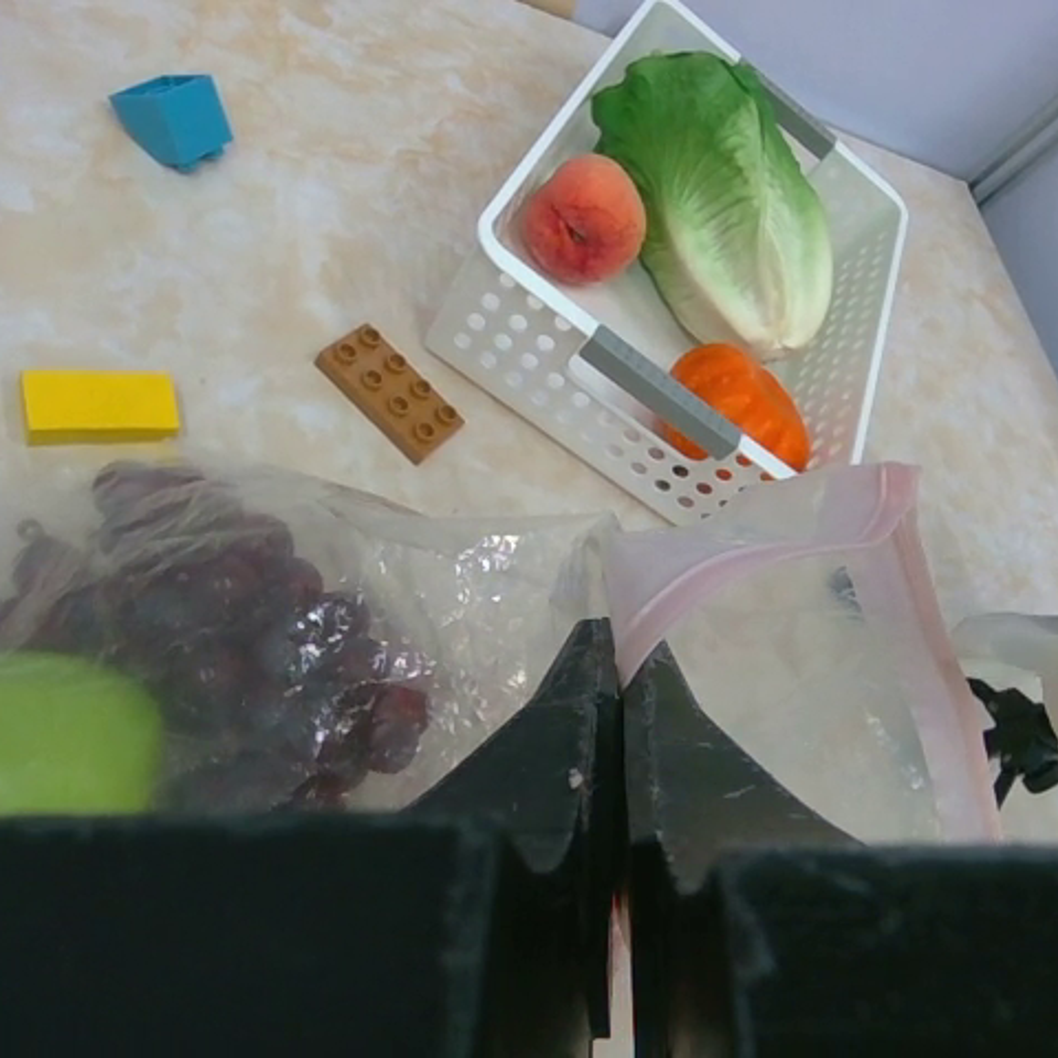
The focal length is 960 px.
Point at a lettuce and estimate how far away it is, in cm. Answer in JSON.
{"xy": [735, 252], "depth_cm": 51.9}
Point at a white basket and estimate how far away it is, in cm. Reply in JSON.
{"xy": [571, 351], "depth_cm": 40.8}
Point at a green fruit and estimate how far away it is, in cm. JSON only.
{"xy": [20, 737], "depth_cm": 24.5}
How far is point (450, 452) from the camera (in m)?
0.438
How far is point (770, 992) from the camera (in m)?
0.032
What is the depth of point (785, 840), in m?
0.075
